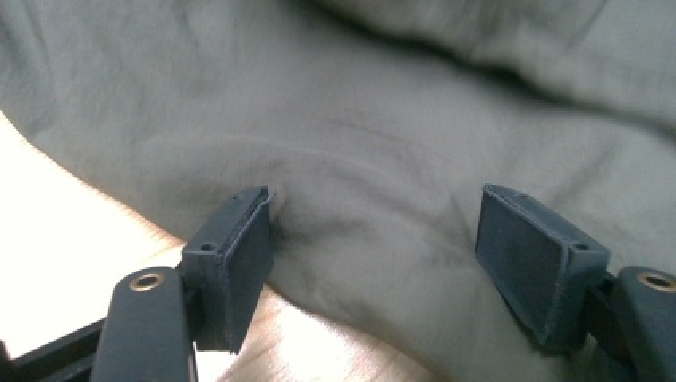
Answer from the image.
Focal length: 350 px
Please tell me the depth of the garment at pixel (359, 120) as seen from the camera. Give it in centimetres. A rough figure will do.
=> Close to 10cm.
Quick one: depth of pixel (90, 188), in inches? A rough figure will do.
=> Around 4in.
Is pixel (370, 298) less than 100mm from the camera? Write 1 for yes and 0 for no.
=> 1
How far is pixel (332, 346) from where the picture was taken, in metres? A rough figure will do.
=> 0.09m, roughly.
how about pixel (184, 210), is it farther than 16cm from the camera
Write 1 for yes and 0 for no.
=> 0
